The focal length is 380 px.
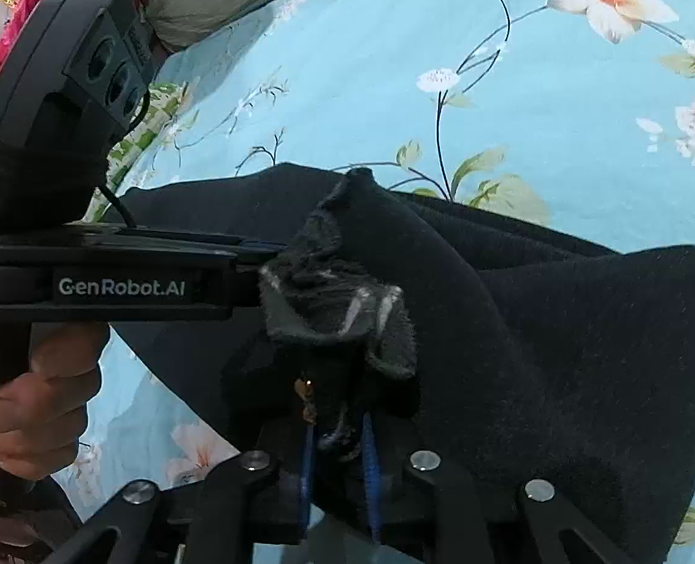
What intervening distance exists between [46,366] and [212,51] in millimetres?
615

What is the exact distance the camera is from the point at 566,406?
10.8 cm

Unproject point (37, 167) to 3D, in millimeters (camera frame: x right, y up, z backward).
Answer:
(-89, 34, -79)

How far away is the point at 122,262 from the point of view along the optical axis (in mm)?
94

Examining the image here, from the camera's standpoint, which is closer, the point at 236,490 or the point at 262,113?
the point at 236,490

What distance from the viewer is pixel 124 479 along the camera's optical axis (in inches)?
8.42

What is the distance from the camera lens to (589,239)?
13.5cm

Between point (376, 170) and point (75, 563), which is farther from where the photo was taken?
point (376, 170)

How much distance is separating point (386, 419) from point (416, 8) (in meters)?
0.337

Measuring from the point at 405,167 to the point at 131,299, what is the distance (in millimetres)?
165

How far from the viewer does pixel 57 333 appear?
108mm

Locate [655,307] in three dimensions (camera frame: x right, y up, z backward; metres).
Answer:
(0.112, -0.008, -0.103)

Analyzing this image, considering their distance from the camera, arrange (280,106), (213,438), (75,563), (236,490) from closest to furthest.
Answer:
(75,563) → (236,490) → (213,438) → (280,106)

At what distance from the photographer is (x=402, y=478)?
0.251ft

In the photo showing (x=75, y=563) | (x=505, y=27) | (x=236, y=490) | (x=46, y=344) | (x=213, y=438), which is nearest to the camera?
(x=75, y=563)

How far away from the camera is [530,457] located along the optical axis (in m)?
0.102

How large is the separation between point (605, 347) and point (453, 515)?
88 mm

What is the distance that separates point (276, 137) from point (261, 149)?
1.8cm

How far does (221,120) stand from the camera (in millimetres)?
405

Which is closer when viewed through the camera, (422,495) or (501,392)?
(422,495)

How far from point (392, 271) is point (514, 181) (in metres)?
0.087

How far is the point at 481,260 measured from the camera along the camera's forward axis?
0.150 meters

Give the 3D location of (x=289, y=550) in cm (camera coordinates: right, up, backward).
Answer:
(-2.5, -11.8, -13.5)
